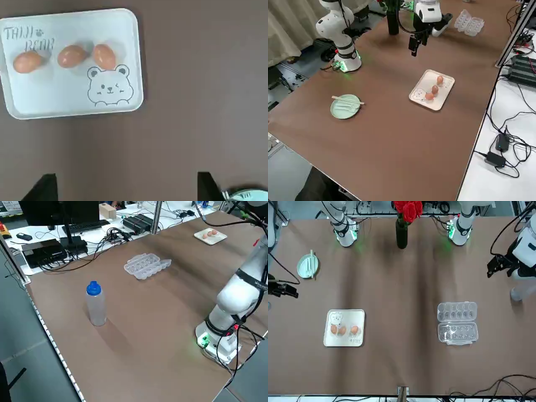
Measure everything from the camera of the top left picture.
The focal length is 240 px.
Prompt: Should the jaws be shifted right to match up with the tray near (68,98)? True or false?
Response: False

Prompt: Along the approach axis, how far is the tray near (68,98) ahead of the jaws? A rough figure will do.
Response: About 38 cm along the axis.

